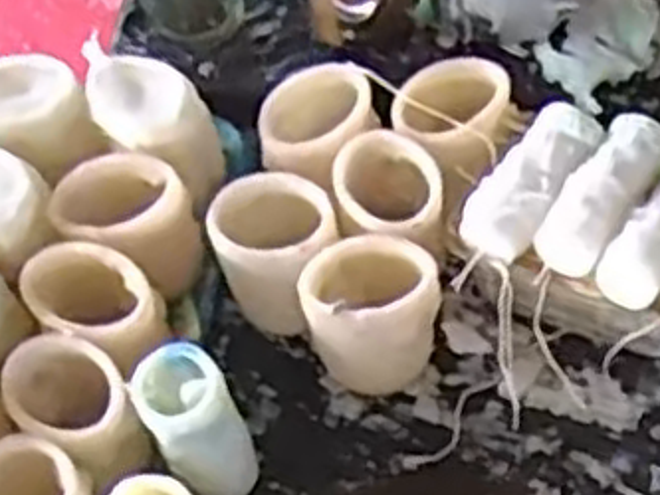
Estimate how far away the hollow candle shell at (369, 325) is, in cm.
74.9
